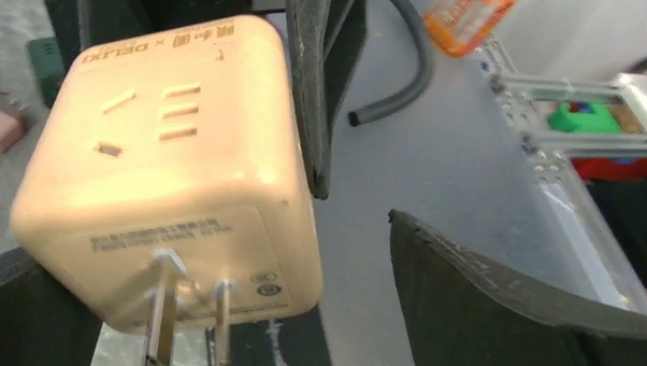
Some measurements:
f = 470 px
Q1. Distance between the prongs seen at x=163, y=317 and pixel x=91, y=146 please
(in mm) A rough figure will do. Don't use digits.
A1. thirty-six millimetres

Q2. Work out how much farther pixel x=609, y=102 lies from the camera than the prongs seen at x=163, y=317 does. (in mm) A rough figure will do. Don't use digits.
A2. eight hundred seventeen millimetres

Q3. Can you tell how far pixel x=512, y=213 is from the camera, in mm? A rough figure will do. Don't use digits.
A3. six hundred sixty-seven millimetres

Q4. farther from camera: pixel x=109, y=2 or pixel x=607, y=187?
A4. pixel x=607, y=187

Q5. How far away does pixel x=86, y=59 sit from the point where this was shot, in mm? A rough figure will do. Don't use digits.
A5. one hundred six millimetres

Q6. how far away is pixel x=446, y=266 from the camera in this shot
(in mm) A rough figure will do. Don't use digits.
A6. one hundred six millimetres

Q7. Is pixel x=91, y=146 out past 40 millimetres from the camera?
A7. yes

